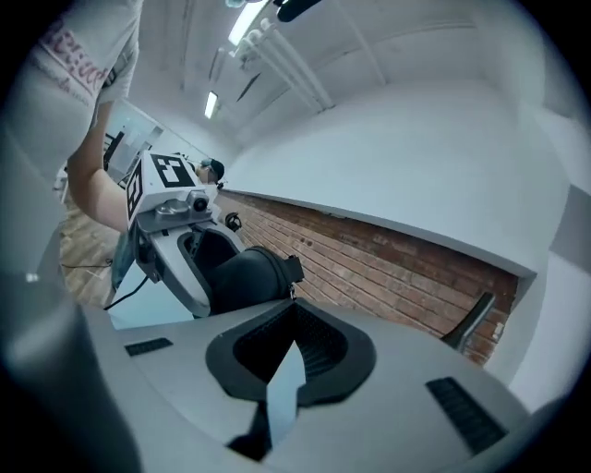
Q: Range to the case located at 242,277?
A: 10.2 centimeters
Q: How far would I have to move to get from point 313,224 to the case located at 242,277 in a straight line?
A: 88.0 centimeters
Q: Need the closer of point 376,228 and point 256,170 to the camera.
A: Point 376,228
